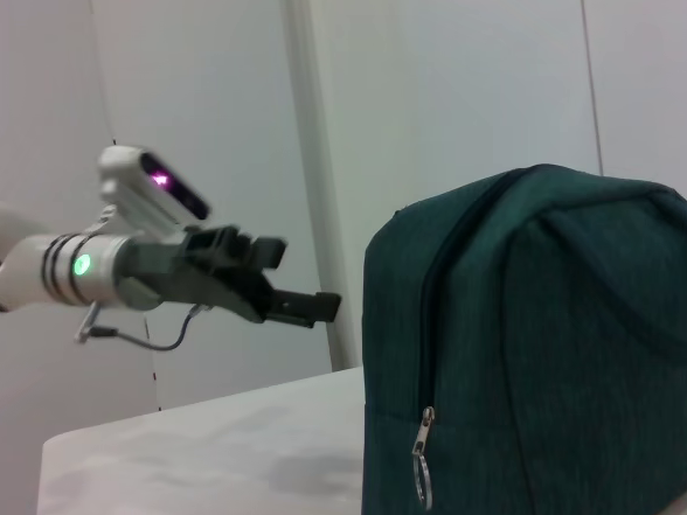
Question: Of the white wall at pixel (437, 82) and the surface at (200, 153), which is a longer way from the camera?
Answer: surface at (200, 153)

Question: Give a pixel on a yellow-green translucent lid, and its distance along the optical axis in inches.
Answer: Yellow-green translucent lid not found

